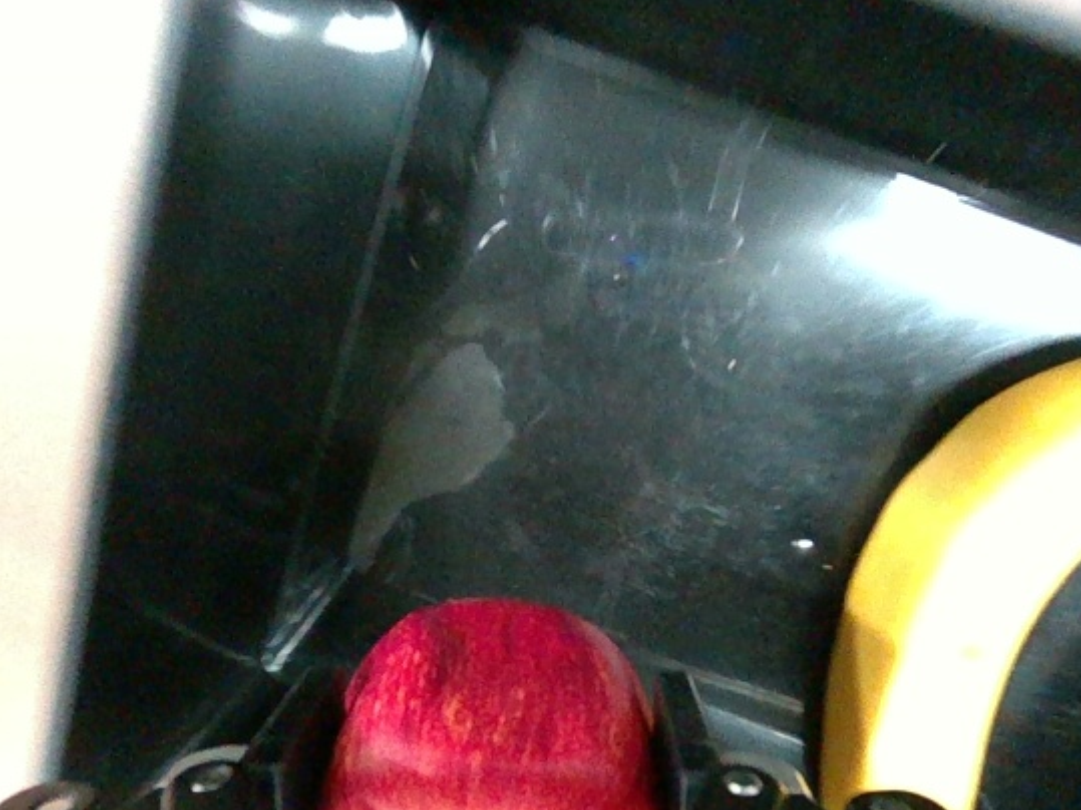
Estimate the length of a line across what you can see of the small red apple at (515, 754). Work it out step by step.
Actual span ≈ 5.5 cm
Opposite edges: (333, 754), (652, 754)
Span in the image = 652 - 333 = 319 px
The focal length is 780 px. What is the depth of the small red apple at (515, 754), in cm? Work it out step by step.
Distance from the camera = focal length · actual span / span in the image = 780 · 5.5 / 319 = 13.4 cm
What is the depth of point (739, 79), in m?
0.182
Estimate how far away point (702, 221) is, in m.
0.214
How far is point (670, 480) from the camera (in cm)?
23.4
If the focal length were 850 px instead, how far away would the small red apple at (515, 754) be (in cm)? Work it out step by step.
Distance from the camera = focal length · actual span / span in the image = 850 · 5.5 / 319 = 14.7 cm
